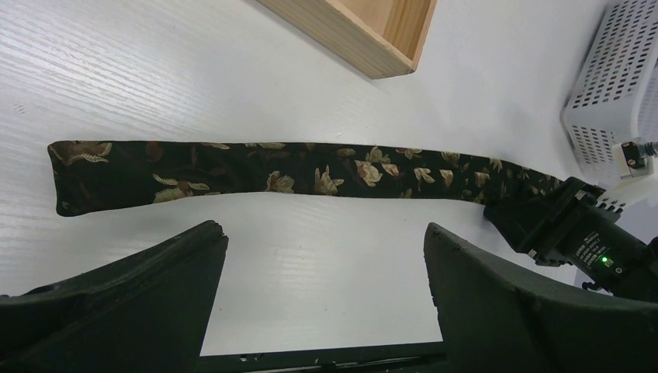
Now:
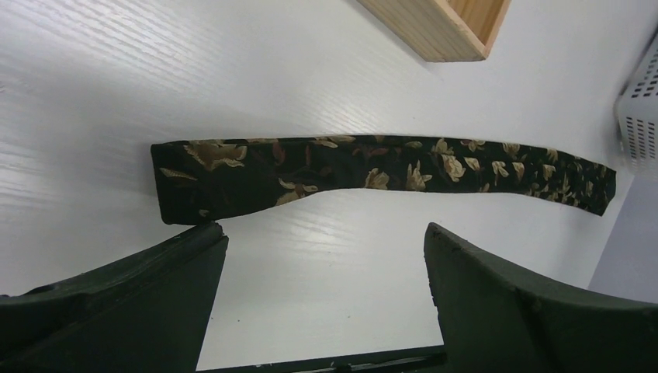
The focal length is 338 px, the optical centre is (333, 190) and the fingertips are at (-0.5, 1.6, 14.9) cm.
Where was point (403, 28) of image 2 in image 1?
[343, 51]
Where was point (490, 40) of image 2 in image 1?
[415, 56]
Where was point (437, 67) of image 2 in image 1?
[382, 84]
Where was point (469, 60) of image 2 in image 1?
[403, 73]
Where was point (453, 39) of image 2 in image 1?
[385, 57]
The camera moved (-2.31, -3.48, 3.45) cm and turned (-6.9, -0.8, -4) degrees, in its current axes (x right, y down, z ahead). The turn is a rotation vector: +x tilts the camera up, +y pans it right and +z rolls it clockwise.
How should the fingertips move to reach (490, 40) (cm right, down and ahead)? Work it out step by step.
In image 1: (415, 56)
Lens distortion: small
With the camera's turn undone = (415, 56) rotated by (6.9, 0.8, 4) degrees = (436, 12)
Shift in x = 436 − 490 = -54 px
Pixels from centre = 436 − 333 = 103 px
Depth = (focal length × move right − pixels from centre × move ahead) ÷ shift = (338 × (-2.31) − 103 × 3.45) ÷ (-54) = (-780.78 − 355.35) ÷ (-54) = -1136.13 ÷ (-54) = 21.0 cm
Right of the camera ≈ 9.9 cm
Down from the camera ≈ -9.5 cm
Offset = (right, down, depth) − fingertips = (9.9, -9.5, 21.0) − (-0.5, 1.6, 14.9) = (10.4, -11.1, 6.1) cm
Between the fingers? no
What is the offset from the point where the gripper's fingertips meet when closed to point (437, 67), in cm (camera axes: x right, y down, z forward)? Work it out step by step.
In image 1: (382, 84)
Lens distortion: small
With the camera's turn undone = (382, 84) rotated by (6.9, 0.8, 4) degrees = (398, 41)
Shift in x = 398 − 437 = -39 px
Pixels from centre = 398 − 333 = 65 px
Depth = (focal length × move right − pixels from centre × move ahead) ÷ shift = (338 × (-2.31) − 65 × 3.45) ÷ (-39) = (-780.78 − 224.25) ÷ (-39) = -1005.03 ÷ (-39) = 25.8 cm
Right of the camera = (x − centre x) × depth ÷ focal length = (437 − 333) × 25.8 ÷ 338 = 7.9 cm
Down from the camera = (y − centre y) × depth ÷ focal length = (67 − 190) × 25.8 ÷ 338 = -9.4 cm
Offset = (right, down, depth) − fingertips = (7.9, -9.4, 25.8) − (-0.5, 1.6, 14.9) = (8.4, -11.0, 10.9) cm
Between the fingers? no
